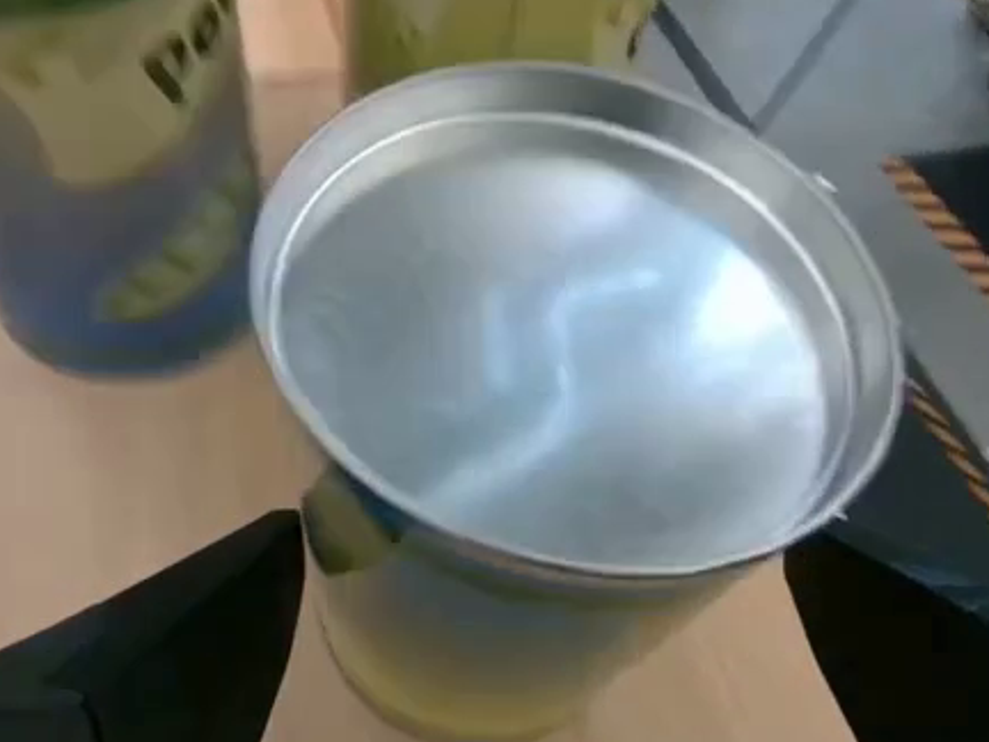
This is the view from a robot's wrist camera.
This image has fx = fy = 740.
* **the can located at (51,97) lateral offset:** Left by 73 millimeters
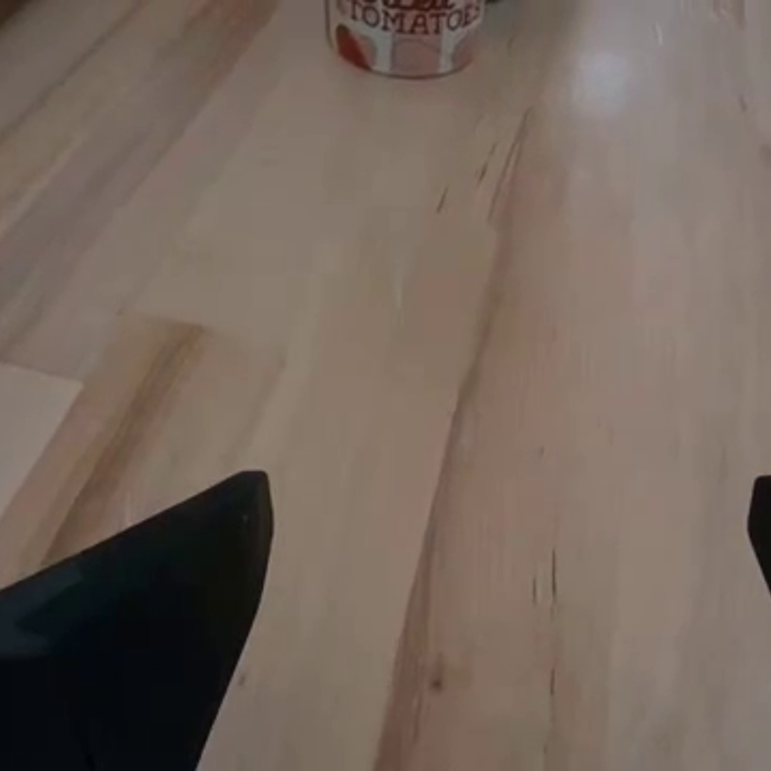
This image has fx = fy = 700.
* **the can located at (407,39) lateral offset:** Left by 32 millimeters
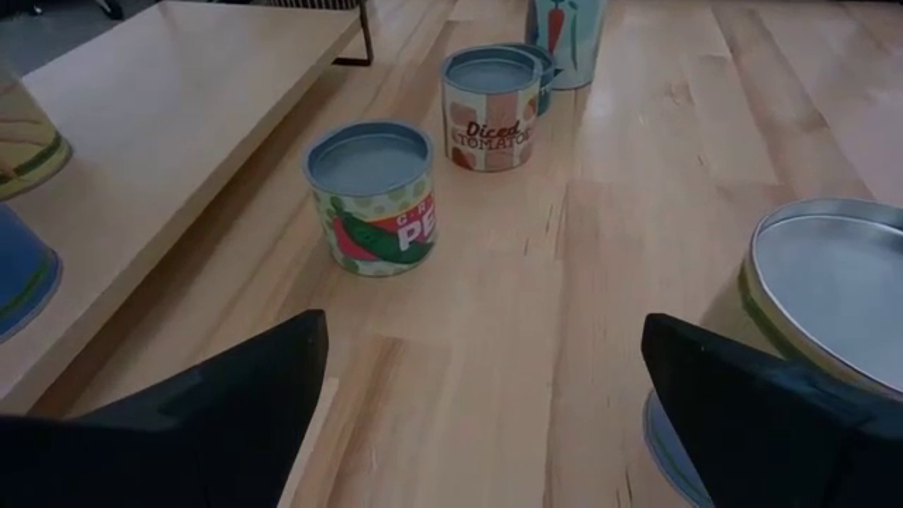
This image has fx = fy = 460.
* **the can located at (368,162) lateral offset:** Left by 55 millimeters
